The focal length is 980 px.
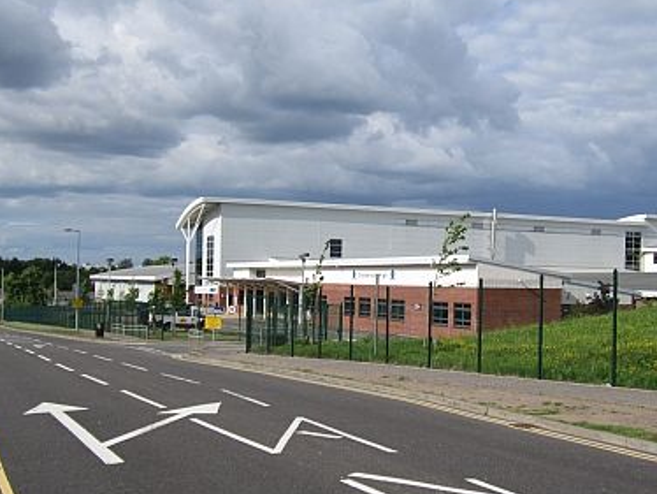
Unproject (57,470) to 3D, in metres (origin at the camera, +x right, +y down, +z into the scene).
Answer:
(-3.01, 2.48, 10.98)

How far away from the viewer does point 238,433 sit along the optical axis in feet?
45.7

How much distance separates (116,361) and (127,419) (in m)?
19.1

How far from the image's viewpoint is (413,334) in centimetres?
5507

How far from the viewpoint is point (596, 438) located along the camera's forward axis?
13478 millimetres

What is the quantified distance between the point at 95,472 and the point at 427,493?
12.5 ft

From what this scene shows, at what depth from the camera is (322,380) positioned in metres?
24.9

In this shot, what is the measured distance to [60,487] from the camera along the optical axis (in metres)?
9.90

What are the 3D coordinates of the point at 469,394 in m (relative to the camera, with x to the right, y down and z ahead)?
(2.79, 2.91, 19.15)

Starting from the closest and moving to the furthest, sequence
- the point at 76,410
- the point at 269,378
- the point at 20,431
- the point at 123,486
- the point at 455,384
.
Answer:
1. the point at 123,486
2. the point at 20,431
3. the point at 76,410
4. the point at 455,384
5. the point at 269,378

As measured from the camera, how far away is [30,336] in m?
64.1

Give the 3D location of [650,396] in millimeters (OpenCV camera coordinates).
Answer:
(6091, 2822, 18208)

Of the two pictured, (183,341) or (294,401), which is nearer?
(294,401)

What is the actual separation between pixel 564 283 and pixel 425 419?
47.1 metres

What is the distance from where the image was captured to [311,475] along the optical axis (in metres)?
10.4

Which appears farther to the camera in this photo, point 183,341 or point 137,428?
point 183,341

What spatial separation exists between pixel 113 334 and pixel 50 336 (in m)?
6.11

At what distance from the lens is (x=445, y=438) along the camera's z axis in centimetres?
1342

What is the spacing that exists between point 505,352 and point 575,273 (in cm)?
4840

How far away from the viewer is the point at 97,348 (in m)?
46.5

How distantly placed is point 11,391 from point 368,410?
876 cm

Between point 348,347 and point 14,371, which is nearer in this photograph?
point 14,371

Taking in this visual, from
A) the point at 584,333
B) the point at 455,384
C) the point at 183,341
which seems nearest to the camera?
the point at 455,384
